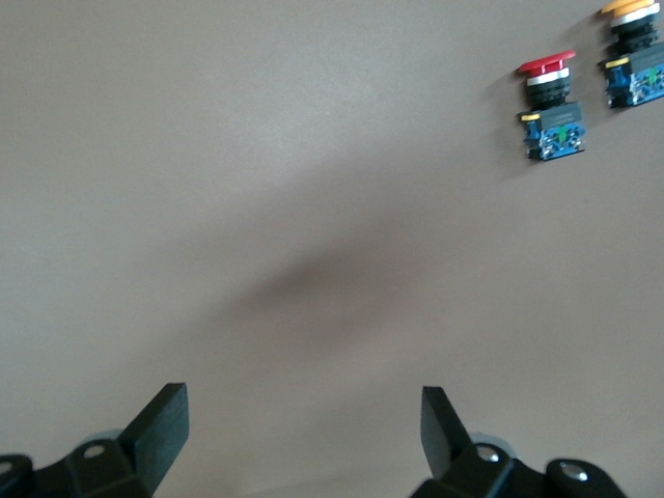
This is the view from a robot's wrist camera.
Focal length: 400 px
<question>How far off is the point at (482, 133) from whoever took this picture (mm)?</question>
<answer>340 millimetres</answer>
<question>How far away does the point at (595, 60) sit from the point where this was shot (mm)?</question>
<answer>328 millimetres</answer>
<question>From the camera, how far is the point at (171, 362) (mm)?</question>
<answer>383 millimetres</answer>
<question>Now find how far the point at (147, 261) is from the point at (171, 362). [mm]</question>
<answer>101 millimetres</answer>
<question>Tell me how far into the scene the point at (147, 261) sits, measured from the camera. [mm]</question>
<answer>359 millimetres</answer>
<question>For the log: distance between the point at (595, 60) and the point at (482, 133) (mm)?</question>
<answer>106 millimetres</answer>
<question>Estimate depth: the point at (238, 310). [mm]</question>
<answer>372 millimetres</answer>
